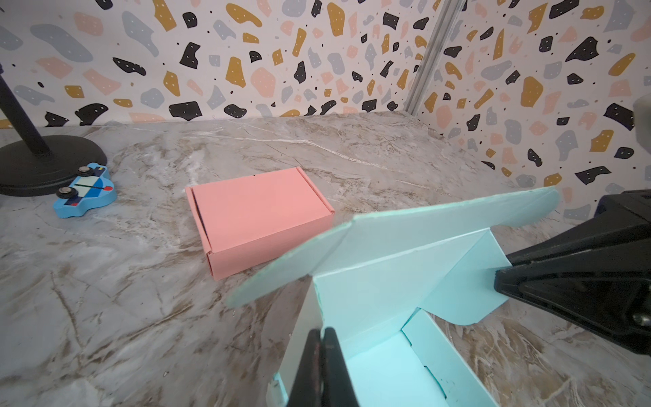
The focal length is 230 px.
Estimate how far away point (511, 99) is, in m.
0.563
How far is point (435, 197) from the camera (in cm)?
42.8
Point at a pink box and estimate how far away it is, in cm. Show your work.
Pixel: (261, 214)
Edge pixels: (200, 234), (323, 196)
Apparent size = sqrt((323 - 200)^2 + (234 - 196)^2) = 129 px
Physical size: about 15.1 cm
Distance = focal length * physical size / apparent size = 230 * 15.1 / 129 = 26.9 cm
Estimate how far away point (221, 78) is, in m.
0.476
